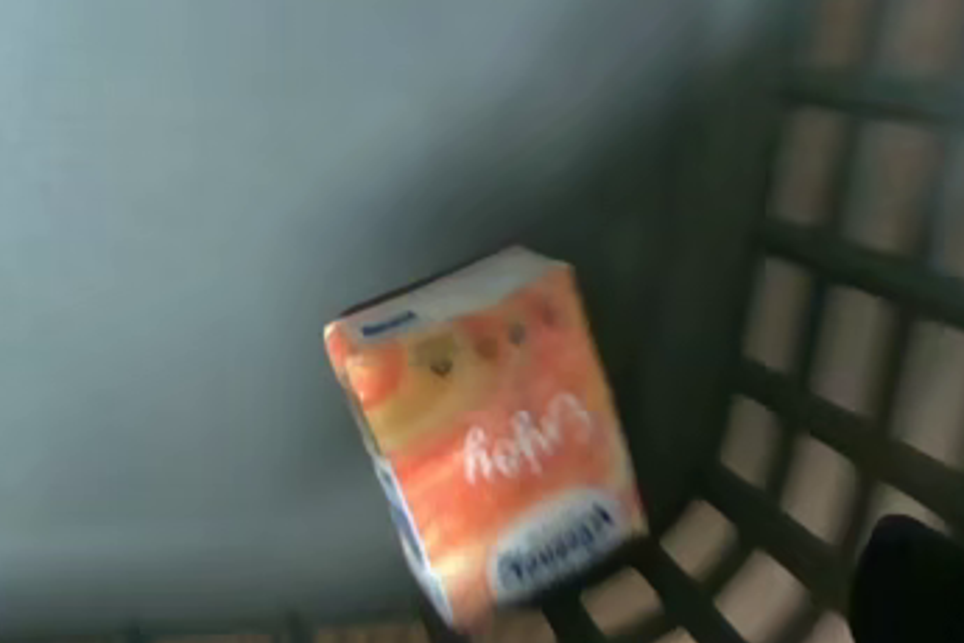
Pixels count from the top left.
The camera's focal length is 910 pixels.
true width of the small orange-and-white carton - 0.05 metres
